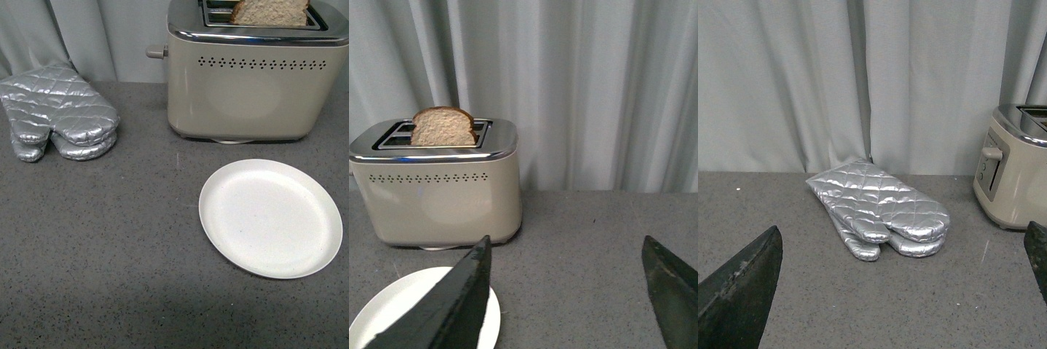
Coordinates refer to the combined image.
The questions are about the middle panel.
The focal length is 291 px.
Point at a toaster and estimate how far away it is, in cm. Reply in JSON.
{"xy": [436, 182], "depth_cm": 41.7}
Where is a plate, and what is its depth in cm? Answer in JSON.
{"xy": [396, 300], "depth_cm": 40.7}
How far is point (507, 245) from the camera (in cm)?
50.7
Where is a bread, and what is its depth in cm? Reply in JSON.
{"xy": [444, 127], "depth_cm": 43.9}
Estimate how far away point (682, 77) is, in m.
0.527
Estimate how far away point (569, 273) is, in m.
0.451
